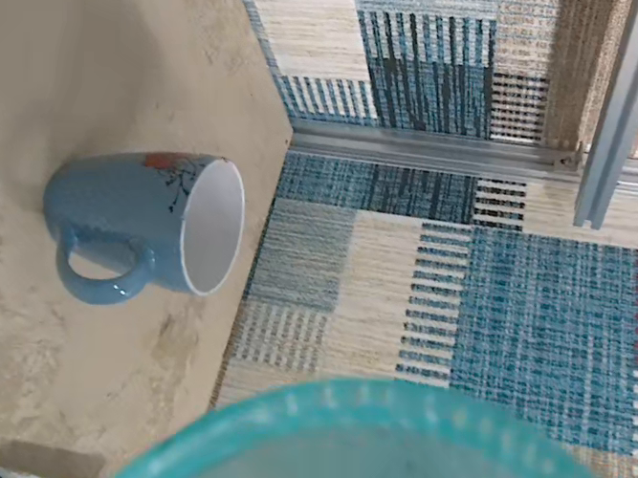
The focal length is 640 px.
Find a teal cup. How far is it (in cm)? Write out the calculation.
Position in the image: (143, 214)
Edge pixels: (139, 154), (151, 283)
Size in pixels = √((151 − 139)² + (283 − 154)²) = 130 px
Actual size ≈ 7.4 cm
Depth = focal length × actual size / size in pixels = 640 × 7.4 / 130 = 36.4 cm
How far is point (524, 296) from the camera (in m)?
0.734
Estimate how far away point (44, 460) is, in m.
0.423
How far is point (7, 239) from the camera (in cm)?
36.8
